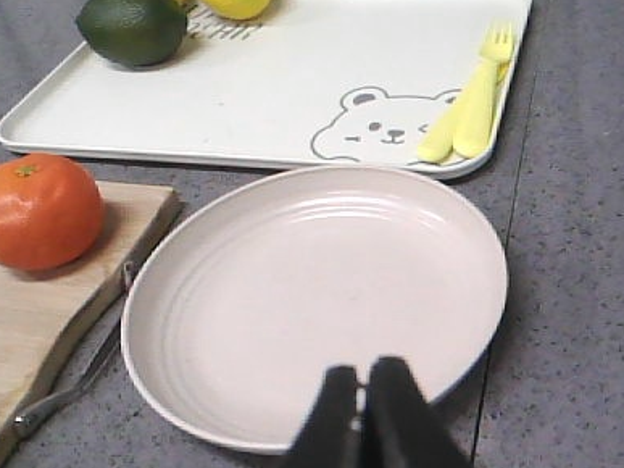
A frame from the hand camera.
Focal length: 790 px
How far is the spot at pixel column 74, row 365 from where the picture was taken (inches)? Digits only.
17
How far away from the viewer does the spot at pixel column 461, row 325 sit (inches)? Digits only.
15
How far is the spot at pixel column 74, row 365 to the spot at pixel column 486, row 330 (inches)? Digits only.
9
Give the 3D distance separating the spot at pixel column 461, row 365 and the spot at pixel column 15, row 433. Answer in inches. Digits only.
8
For this image, determine the depth of the spot at pixel column 461, row 365. Answer in inches. Digits only.
14
i need the depth for the spot at pixel column 486, row 330
Answer in inches. Digits only.
14
how far the spot at pixel column 432, row 321 from the spot at pixel column 226, row 396
Answer in inches. Digits only.
4
